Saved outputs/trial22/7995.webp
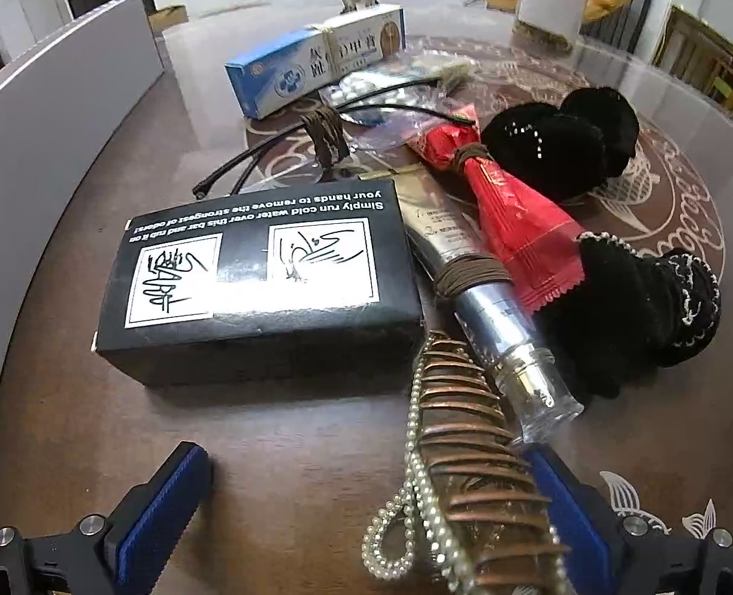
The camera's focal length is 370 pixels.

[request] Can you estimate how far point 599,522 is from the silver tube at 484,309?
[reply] 68 millimeters
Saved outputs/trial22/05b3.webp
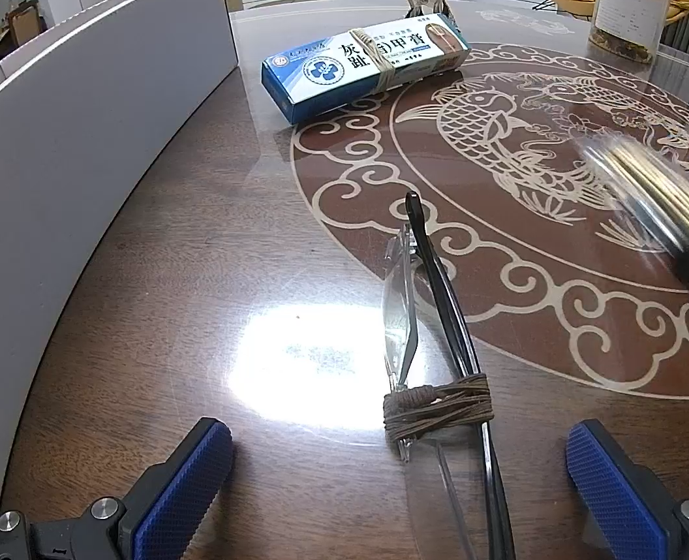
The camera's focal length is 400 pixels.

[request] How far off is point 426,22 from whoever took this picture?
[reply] 234 millimeters
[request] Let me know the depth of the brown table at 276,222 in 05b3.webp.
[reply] 171 millimeters
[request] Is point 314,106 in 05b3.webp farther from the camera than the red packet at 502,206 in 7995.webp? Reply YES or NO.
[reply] YES
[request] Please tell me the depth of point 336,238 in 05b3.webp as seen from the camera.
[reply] 160 millimeters
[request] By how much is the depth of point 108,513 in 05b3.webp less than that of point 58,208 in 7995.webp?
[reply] 101 millimeters
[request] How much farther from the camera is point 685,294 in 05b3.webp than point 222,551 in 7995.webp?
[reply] 34 millimeters
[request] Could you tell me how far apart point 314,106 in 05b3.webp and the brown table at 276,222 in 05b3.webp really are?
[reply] 84 millimeters
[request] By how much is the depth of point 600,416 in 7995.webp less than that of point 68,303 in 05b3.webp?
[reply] 47 millimeters
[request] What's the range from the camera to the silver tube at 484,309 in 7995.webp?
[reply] 106 millimeters
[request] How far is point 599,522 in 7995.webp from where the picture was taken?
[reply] 59 millimeters
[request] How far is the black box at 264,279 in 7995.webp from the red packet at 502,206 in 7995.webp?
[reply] 81 millimeters
